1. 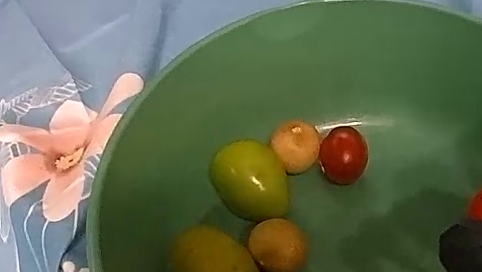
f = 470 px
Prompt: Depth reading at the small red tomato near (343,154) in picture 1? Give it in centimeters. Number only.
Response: 23.0

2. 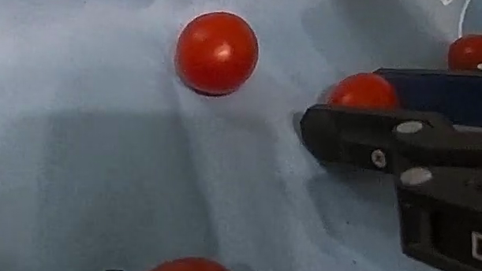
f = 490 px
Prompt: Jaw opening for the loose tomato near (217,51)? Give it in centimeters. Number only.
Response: 2.7

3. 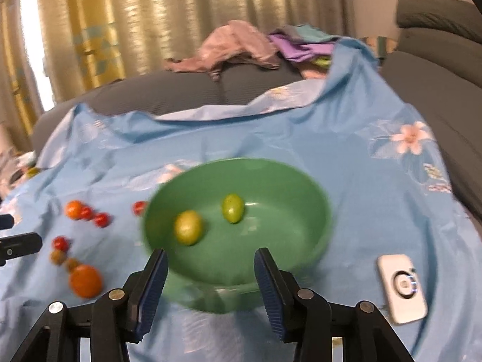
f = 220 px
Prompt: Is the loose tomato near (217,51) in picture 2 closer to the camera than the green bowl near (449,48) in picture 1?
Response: Yes.

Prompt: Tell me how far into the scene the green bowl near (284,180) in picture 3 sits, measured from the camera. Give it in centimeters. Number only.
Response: 27.6

